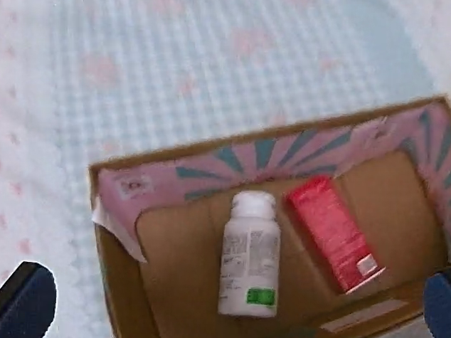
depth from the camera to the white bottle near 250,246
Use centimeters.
36.2 cm
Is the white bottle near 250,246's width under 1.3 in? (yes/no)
no
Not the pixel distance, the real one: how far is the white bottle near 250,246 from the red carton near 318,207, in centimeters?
7.6 cm
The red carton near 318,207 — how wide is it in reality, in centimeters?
4.4 cm
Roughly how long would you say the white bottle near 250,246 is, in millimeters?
110 mm
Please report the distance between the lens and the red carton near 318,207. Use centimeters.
39.4 cm
